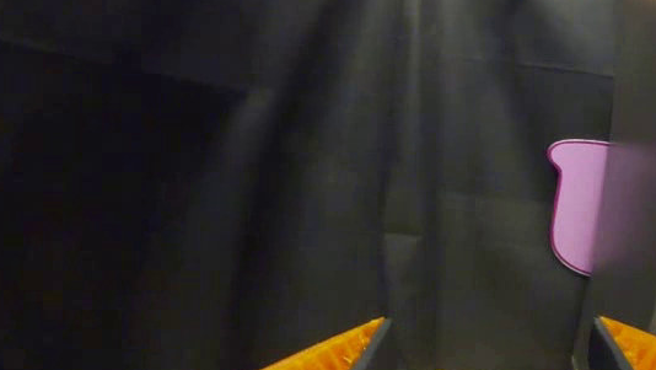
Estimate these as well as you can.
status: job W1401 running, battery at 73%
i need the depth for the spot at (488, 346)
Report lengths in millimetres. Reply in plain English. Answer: Roughly 719mm from the viewpoint.
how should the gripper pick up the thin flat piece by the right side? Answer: Gently, by its edge
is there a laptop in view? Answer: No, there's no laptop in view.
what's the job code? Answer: W1401
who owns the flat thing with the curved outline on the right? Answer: Can't tell who owns it from the photo.
